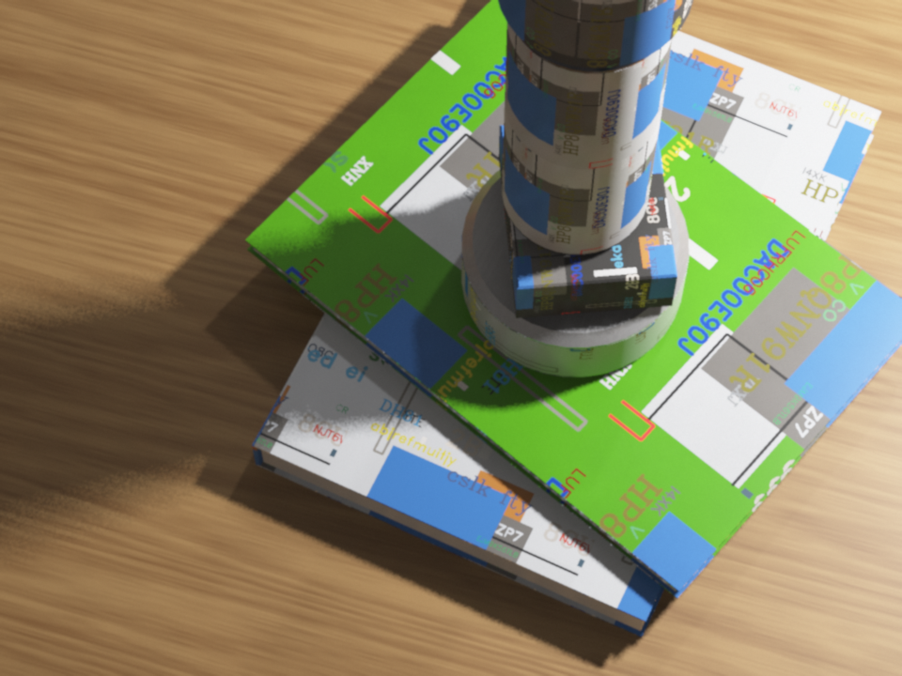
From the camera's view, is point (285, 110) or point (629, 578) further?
point (285, 110)

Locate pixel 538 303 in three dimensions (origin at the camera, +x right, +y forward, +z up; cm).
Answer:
(3.2, 86.3, 1.2)

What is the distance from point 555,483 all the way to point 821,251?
14.2 cm

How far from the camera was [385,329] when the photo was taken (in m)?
0.911

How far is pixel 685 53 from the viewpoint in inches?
38.27

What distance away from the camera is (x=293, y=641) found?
0.890 meters

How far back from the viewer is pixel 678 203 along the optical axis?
93.3cm

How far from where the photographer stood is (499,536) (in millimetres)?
885

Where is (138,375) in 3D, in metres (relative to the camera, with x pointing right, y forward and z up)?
(-0.123, 0.936, -0.015)

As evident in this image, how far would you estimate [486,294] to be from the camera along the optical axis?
88.0 cm

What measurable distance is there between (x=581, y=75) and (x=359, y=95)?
0.262 meters

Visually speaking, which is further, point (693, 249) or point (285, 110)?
point (285, 110)

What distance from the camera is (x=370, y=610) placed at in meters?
0.895

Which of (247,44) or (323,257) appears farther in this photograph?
(247,44)

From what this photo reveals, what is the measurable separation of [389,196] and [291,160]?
6.0 centimetres

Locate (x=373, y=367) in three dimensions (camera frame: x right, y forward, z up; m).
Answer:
(-0.030, 0.914, -0.011)

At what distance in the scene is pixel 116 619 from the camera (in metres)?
0.894

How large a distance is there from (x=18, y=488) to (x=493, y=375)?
7.40 inches

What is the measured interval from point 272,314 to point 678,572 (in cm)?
19.6

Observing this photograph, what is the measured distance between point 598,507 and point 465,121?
0.171m

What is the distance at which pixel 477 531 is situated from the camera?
2.908 ft
